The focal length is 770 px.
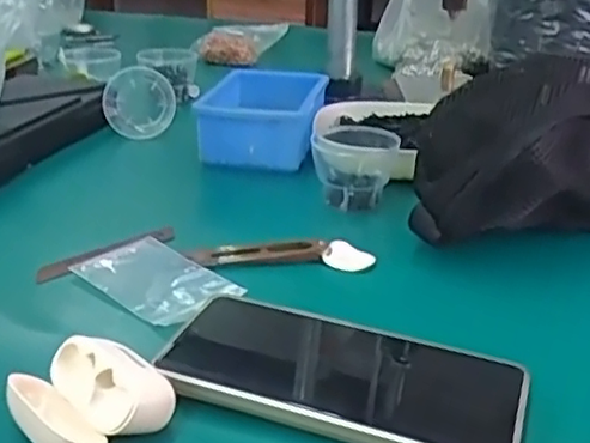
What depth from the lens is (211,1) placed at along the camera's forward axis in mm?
2778

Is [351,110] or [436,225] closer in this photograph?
[436,225]

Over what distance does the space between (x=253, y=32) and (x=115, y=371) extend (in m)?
0.817

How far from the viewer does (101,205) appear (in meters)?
0.660

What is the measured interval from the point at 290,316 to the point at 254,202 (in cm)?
26.1

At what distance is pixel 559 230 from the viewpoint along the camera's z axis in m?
0.529

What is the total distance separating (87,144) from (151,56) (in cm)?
16.9

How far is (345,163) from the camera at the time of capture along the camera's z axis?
1.963ft

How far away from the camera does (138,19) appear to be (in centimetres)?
132.3

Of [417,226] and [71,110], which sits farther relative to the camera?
[71,110]

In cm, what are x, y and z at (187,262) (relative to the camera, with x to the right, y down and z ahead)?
(-6.6, 2.5, 47.3)

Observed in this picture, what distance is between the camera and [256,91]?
0.748 meters

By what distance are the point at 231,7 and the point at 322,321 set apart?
2.531 meters

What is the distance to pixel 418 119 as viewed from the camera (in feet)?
2.371

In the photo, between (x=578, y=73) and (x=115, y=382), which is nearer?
(x=115, y=382)

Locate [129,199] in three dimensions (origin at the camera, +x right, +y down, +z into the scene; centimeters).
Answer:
(-14.6, -2.0, 67.8)

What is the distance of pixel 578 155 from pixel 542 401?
157 mm

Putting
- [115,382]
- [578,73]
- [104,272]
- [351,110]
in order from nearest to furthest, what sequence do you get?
[115,382] < [104,272] < [578,73] < [351,110]

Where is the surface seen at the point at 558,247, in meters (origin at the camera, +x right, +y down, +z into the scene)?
(0.173, 0.017, 0.509)

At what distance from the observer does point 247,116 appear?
0.616 meters

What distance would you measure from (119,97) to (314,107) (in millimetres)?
192

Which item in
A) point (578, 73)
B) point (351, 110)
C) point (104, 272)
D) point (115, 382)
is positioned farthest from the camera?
point (351, 110)

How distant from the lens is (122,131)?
2.350 feet
